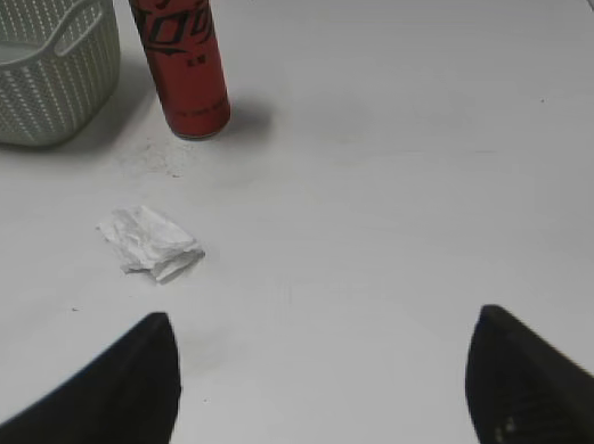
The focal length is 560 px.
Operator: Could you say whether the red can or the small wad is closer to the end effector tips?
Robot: The small wad
